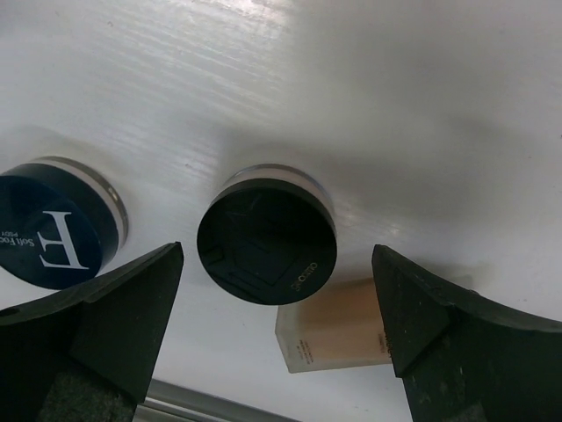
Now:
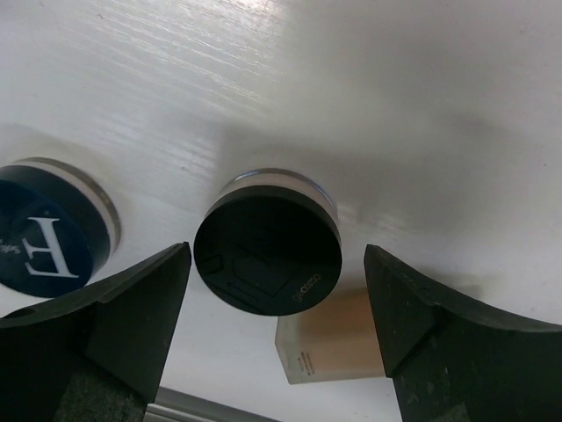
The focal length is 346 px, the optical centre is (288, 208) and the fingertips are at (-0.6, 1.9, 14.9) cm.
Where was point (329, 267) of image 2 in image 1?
[325, 257]
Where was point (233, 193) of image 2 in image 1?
[233, 187]
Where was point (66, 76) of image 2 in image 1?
[79, 80]
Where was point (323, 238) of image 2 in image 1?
[319, 229]
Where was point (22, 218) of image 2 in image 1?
[37, 212]
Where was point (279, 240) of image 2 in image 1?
[277, 230]
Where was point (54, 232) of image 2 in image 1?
[66, 225]
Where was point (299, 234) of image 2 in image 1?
[295, 224]
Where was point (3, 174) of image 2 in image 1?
[21, 171]
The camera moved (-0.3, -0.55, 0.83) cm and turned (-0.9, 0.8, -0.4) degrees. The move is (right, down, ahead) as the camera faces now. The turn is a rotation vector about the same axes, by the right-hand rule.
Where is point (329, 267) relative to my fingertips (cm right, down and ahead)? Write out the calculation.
Match in image 1: (325, 257)
Lens distortion: small
With the camera's turn undone = (325, 257) rotated by (0.9, -0.8, 0.4) degrees = (320, 252)
Shift in y = 252 - 267 = -15 px
Pixels from centre = 252 - 208 = 44 px
Depth = (focal length * move down - pixels from centre * move ahead) / shift = (346 * (-0.55) - 44 * 0.83) / (-15) = (-190.3 - 36.52) / (-15) = -226.82 / (-15) = 15.1 cm
Right of the camera = (x - centre x) * depth / focal length = (329 - 288) * 15.1 / 346 = 1.8 cm
Down from the camera = (y - centre y) * depth / focal length = (267 - 208) * 15.1 / 346 = 2.6 cm
Offset = (right, down, depth) - fingertips = (1.8, 2.6, 15.1) - (-0.6, 1.9, 14.9) = (2.4, 0.7, 0.2) cm
Between the fingers? maybe
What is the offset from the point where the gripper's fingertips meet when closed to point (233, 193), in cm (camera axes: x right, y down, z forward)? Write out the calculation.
Match in image 1: (233, 187)
Lens distortion: small
With the camera's turn undone = (233, 187) rotated by (0.9, -0.8, 0.4) degrees = (228, 181)
Shift in y = 181 - 193 = -12 px
Pixels from centre = 181 - 208 = -27 px
Depth = (focal length * move down - pixels from centre * move ahead) / shift = (346 * (-0.55) - (-27) * 0.83) / (-12) = (-190.3 - (-22.41)) / (-12) = -167.89 / (-12) = 14.0 cm
Right of the camera = (x - centre x) * depth / focal length = (233 - 288) * 14.0 / 346 = -2.2 cm
Down from the camera = (y - centre y) * depth / focal length = (193 - 208) * 14.0 / 346 = -0.6 cm
Offset = (right, down, depth) - fingertips = (-2.2, -0.6, 14.0) - (-0.6, 1.9, 14.9) = (-1.6, -2.5, -0.9) cm
Between the fingers? no
